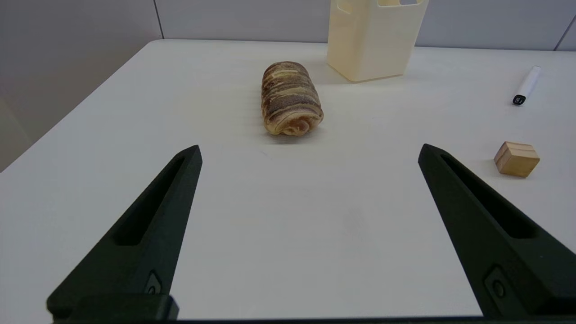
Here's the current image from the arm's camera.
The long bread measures 7 cm across.
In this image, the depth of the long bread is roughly 32 cm.
